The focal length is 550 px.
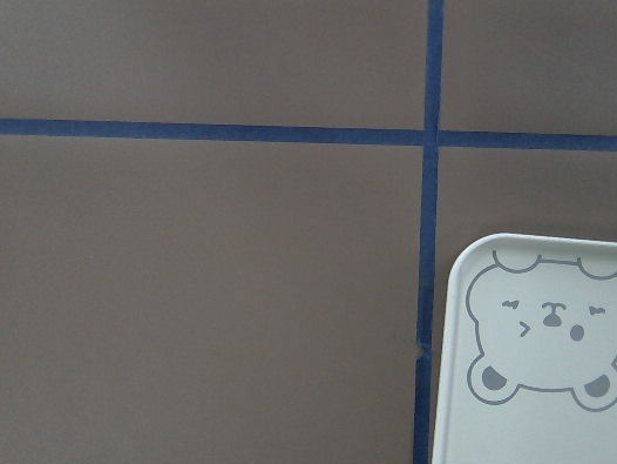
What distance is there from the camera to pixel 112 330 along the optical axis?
347 millimetres

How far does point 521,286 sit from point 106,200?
0.269 meters

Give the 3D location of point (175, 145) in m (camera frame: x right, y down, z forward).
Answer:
(-0.084, -0.055, 0.347)

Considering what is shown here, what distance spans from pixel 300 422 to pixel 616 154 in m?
0.265

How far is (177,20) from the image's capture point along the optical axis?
0.346 m

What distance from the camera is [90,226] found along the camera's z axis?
1.137ft

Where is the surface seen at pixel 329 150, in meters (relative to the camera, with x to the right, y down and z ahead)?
(0.013, -0.051, 0.347)

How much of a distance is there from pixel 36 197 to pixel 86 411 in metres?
0.140

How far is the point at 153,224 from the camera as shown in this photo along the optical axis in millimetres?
347

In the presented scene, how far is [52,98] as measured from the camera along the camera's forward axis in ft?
1.136

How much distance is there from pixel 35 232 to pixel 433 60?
274 millimetres

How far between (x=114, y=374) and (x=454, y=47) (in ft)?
0.982

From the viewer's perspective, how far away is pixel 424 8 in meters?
0.347

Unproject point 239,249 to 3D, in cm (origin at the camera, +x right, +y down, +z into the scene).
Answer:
(-4.4, 1.1, 34.7)

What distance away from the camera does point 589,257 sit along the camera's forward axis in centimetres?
34.7

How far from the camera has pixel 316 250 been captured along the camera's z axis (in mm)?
348

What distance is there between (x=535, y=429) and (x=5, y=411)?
0.340 m

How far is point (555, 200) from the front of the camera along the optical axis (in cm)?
34.9
